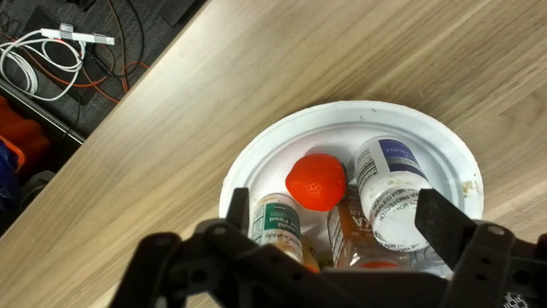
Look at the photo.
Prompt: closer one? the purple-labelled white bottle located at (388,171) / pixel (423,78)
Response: The purple-labelled white bottle located at (388,171).

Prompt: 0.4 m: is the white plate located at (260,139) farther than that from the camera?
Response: No.

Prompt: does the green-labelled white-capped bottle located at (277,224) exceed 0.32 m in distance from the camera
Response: No.

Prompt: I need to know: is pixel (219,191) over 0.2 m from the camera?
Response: Yes.

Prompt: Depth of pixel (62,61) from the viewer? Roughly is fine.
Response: 1.32 m.

